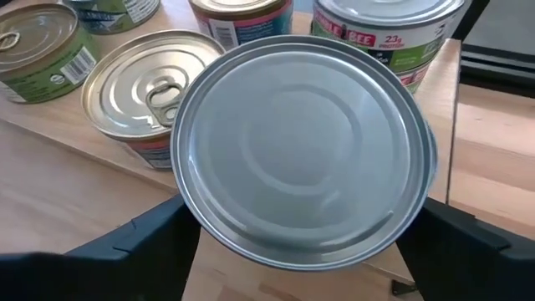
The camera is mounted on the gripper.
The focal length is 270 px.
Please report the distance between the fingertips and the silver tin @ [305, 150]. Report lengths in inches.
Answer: about 1.2 inches
